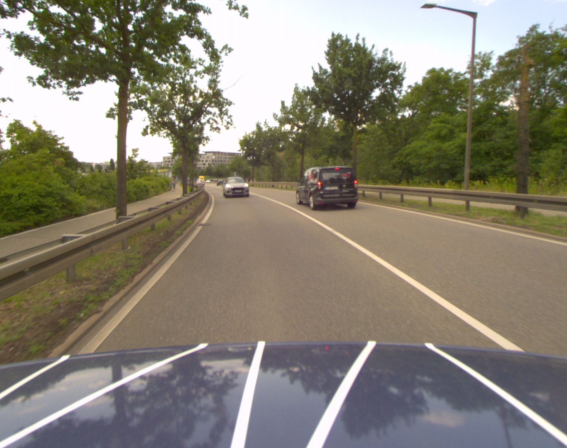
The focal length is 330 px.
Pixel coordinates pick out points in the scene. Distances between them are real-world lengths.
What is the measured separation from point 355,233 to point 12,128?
46.8 ft

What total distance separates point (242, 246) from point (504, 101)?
29270mm

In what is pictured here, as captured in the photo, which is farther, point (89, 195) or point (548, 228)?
point (89, 195)

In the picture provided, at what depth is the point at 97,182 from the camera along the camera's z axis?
48.1 feet

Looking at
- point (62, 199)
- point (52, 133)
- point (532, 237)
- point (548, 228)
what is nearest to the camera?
point (532, 237)

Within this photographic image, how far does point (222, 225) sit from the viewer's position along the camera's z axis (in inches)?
427

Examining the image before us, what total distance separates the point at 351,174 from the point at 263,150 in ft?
120

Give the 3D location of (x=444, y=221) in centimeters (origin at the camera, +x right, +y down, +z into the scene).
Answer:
(478, -13, 1021)

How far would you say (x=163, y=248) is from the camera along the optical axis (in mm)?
7171

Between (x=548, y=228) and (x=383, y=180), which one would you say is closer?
(x=548, y=228)

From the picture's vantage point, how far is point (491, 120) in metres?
24.7

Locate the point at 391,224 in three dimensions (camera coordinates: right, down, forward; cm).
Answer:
(322, -3, 1019)

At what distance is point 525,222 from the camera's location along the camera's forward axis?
28.4ft

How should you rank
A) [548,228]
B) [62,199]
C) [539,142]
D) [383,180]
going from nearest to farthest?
[548,228] < [62,199] < [539,142] < [383,180]

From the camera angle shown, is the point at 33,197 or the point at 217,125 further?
the point at 217,125

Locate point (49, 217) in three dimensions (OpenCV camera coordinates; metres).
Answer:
(-7.29, -0.19, 9.72)

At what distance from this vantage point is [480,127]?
2498 centimetres

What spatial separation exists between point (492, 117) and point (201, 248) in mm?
26725

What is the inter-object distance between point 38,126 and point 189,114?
24.4 ft

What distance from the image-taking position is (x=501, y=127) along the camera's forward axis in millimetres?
24763

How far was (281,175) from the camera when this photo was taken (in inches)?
2383

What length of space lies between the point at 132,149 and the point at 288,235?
31522 mm

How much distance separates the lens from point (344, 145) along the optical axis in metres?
55.9
